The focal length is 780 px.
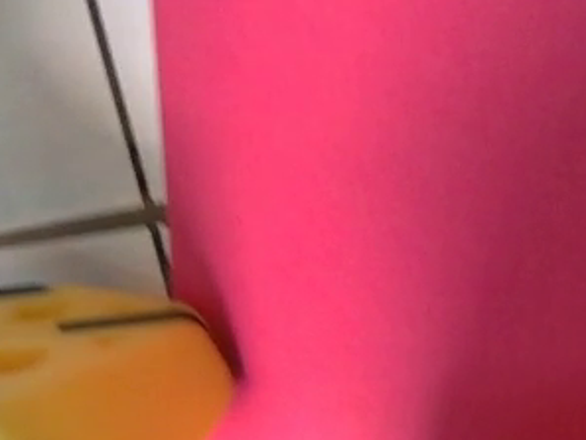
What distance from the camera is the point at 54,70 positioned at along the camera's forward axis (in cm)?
15.8

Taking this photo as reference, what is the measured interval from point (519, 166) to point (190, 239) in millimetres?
68

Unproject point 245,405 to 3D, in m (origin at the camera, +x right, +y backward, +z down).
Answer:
(-0.008, -0.132, 0.031)

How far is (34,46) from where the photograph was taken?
16.2 centimetres

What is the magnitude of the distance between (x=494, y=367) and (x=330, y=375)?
1.22 inches

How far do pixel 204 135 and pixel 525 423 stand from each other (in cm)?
6.5

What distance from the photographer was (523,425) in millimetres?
84

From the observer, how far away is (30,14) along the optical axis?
160mm

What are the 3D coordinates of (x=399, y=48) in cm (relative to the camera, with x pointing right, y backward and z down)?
(1.2, -8.7, -1.9)

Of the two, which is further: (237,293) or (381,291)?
(237,293)

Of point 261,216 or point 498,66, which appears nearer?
point 498,66

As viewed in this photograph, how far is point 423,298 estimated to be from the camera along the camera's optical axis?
9.3 cm

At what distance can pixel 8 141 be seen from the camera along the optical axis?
18.6 cm

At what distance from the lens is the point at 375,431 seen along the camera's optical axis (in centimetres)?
10.6

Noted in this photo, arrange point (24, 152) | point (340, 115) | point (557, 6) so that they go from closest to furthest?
point (557, 6)
point (340, 115)
point (24, 152)

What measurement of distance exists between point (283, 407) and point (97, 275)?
0.204 ft

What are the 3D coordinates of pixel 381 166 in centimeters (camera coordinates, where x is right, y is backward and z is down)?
(1.1, -9.4, -0.6)

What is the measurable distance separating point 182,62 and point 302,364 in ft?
0.159

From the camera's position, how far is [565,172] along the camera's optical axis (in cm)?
7.3

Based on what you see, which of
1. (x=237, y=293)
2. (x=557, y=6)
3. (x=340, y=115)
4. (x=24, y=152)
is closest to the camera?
(x=557, y=6)

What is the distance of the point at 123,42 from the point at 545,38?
0.082 m

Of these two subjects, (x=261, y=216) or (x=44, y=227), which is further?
(x=44, y=227)

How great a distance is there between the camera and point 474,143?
0.267 ft
